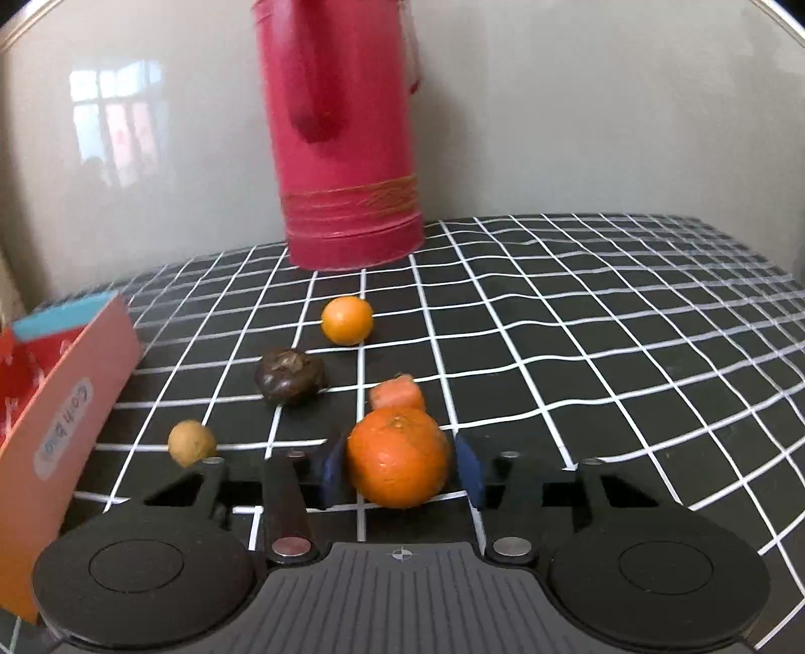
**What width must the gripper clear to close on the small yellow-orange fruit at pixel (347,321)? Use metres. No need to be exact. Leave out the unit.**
0.03

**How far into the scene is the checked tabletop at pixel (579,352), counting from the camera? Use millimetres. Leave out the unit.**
218

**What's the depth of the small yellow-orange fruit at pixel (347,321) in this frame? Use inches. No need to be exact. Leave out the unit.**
9

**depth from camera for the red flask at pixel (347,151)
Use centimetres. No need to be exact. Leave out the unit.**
29

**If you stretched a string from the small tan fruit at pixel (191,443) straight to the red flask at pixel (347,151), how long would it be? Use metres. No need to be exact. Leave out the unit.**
0.26

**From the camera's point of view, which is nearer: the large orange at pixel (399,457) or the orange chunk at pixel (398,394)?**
large orange

